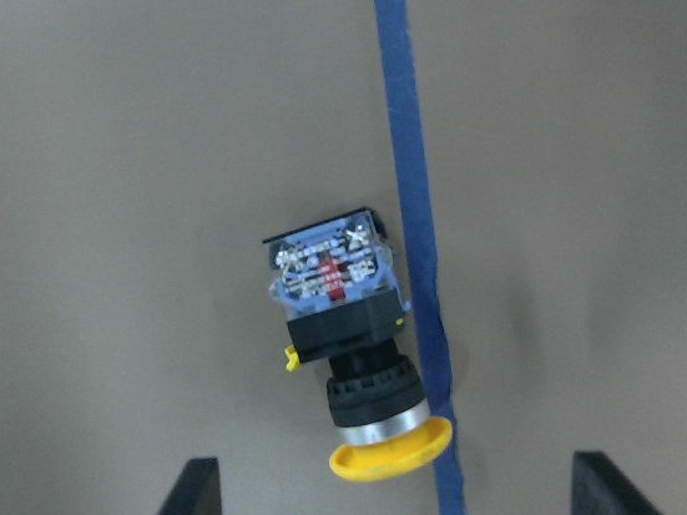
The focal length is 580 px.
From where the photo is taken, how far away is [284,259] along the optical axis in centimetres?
16.3

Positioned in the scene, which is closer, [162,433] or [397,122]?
[397,122]

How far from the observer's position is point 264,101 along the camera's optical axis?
0.616ft

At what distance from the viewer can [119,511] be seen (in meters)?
0.209

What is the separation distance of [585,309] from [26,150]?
19.3 centimetres

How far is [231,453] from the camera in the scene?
0.202 meters

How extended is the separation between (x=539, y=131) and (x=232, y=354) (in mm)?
123

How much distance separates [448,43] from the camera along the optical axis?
17.9cm

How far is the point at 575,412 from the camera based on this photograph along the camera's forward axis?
0.186 metres

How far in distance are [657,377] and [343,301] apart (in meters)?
0.104

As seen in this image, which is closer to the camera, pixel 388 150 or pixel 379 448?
pixel 379 448

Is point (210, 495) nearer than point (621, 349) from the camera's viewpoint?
Yes

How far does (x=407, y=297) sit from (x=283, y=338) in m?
0.044

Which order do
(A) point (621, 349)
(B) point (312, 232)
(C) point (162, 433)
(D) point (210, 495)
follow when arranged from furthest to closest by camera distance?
(C) point (162, 433)
(A) point (621, 349)
(B) point (312, 232)
(D) point (210, 495)

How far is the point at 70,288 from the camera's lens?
0.664 ft

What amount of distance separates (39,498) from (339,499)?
0.366 feet

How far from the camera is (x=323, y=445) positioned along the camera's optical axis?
0.198 meters

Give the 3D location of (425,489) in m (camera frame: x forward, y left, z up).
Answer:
(0.195, -0.028, -0.078)

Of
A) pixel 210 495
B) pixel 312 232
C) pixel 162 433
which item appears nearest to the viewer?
pixel 210 495

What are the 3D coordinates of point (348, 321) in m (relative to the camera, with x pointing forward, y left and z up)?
(0.161, -0.001, -0.018)

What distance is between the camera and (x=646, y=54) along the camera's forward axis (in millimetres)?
172

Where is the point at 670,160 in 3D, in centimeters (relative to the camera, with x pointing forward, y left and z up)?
(17.5, -9.9, 3.0)
